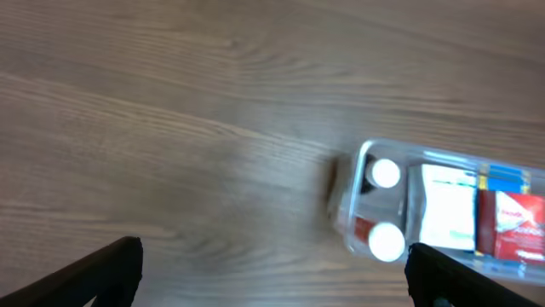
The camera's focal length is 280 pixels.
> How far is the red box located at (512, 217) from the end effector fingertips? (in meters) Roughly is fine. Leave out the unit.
0.41
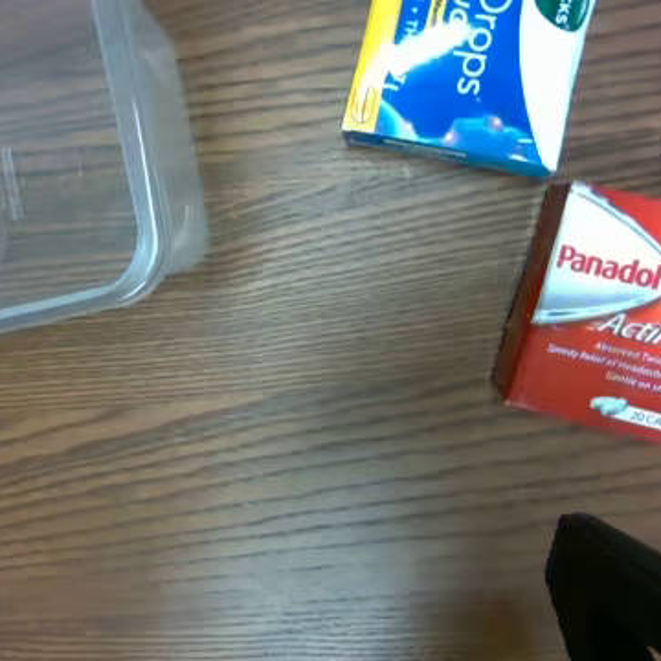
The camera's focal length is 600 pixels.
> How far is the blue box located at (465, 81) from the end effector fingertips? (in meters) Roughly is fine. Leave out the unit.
0.19
